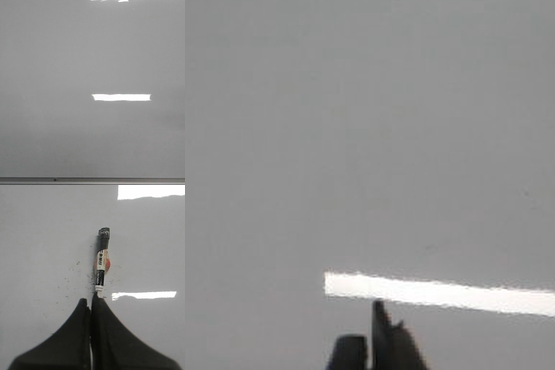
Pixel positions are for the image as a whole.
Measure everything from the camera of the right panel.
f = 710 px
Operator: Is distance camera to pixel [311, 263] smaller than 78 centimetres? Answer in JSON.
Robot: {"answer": true}
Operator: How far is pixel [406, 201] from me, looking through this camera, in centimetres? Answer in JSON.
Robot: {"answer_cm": 34.9}
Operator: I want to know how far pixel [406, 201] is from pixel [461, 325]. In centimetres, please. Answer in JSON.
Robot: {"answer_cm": 6.5}
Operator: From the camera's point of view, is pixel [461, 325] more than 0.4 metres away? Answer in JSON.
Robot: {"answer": false}
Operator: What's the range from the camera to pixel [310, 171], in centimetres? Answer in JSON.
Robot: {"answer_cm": 35.3}
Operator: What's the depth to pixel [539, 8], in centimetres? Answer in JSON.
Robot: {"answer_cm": 36.9}
